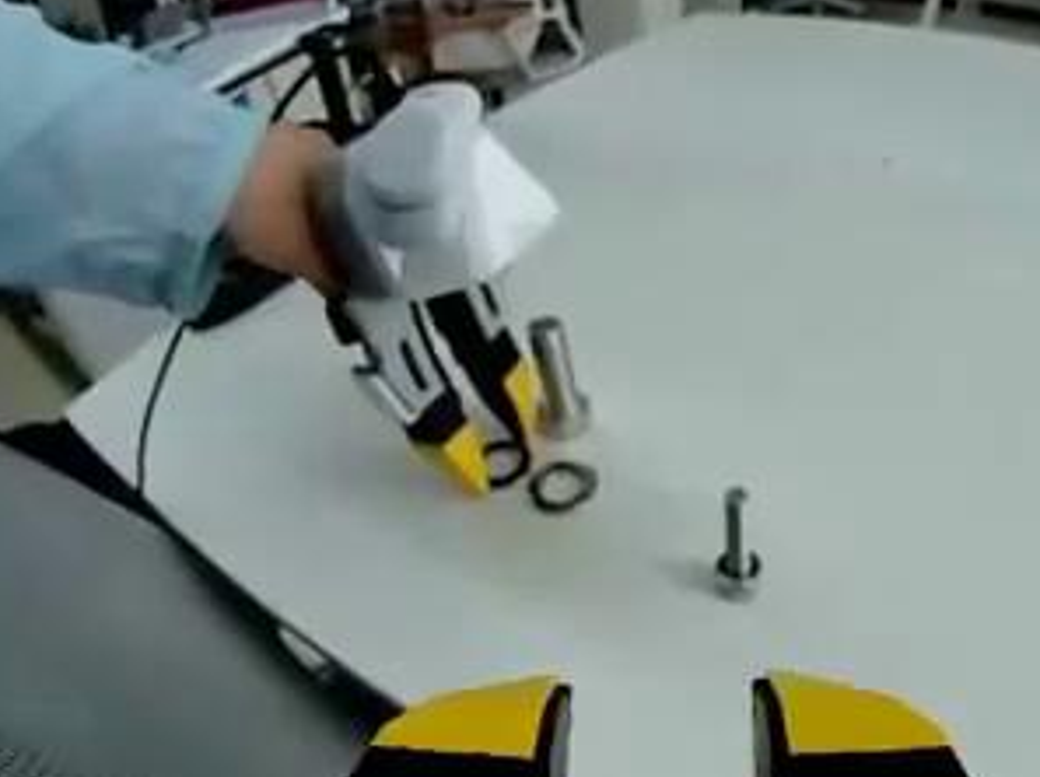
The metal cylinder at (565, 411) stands 65 mm high.
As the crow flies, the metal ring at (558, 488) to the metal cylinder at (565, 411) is 45 mm.
